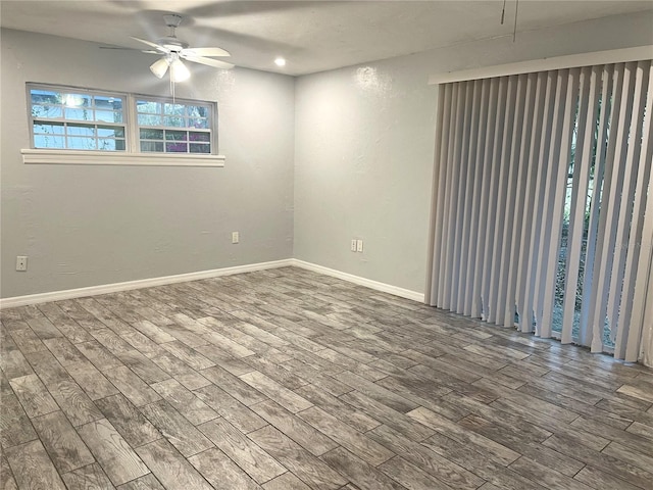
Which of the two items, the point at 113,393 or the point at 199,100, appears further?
the point at 199,100

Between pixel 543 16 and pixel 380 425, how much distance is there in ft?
9.42

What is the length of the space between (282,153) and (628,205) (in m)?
3.74

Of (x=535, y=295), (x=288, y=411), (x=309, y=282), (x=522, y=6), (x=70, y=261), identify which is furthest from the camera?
(x=309, y=282)

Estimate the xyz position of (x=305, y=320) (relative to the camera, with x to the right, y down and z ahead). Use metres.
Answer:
(-0.18, 0.64, 4.00)

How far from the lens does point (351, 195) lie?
520 cm

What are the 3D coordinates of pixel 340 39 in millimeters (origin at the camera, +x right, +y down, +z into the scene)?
(115, -1710, 3900)

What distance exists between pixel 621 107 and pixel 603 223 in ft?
2.53

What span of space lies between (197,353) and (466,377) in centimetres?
181

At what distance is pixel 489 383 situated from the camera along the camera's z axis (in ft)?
9.50

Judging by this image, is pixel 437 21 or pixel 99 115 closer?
pixel 437 21

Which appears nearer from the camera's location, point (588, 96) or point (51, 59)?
point (588, 96)

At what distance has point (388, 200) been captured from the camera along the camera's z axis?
480cm

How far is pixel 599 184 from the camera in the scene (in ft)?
10.7

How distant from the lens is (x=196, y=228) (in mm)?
5141

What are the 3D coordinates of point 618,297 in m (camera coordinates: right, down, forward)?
(2.02, 0.36, 3.24)

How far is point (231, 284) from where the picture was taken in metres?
5.09

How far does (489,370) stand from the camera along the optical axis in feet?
10.1

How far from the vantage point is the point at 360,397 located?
106 inches

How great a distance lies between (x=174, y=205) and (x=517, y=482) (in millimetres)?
4078

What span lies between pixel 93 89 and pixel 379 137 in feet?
9.03

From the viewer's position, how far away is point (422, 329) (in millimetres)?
3818

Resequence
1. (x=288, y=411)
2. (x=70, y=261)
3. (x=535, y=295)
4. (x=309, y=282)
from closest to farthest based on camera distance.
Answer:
(x=288, y=411), (x=535, y=295), (x=70, y=261), (x=309, y=282)
